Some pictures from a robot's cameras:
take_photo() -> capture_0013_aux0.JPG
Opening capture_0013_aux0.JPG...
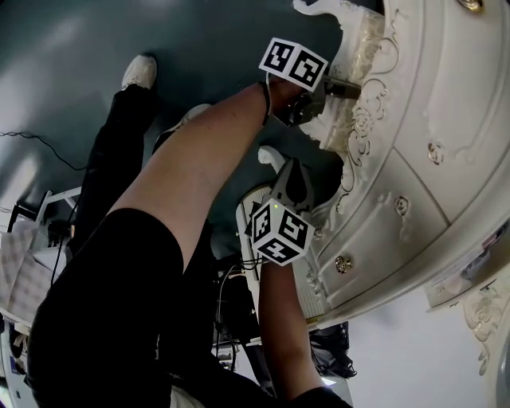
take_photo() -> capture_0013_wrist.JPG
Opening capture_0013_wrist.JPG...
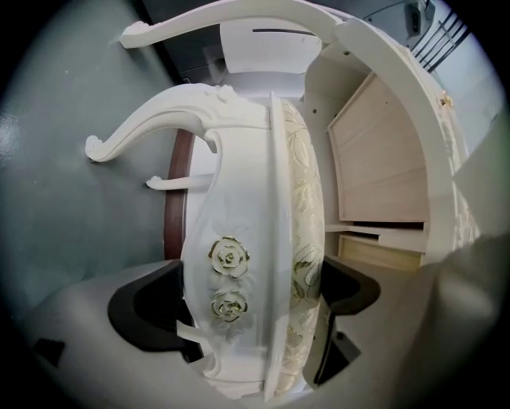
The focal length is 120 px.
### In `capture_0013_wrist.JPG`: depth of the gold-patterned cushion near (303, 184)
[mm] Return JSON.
{"estimate_mm": 85}

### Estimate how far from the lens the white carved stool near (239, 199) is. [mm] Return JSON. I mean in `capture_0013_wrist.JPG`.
{"estimate_mm": 84}

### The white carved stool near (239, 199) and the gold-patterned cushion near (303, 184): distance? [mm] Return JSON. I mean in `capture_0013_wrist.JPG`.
{"estimate_mm": 49}

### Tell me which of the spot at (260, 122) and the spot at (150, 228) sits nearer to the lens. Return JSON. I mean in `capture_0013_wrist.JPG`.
{"estimate": "spot at (260, 122)"}

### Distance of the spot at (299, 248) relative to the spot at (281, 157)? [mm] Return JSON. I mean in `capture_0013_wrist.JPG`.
{"estimate_mm": 67}

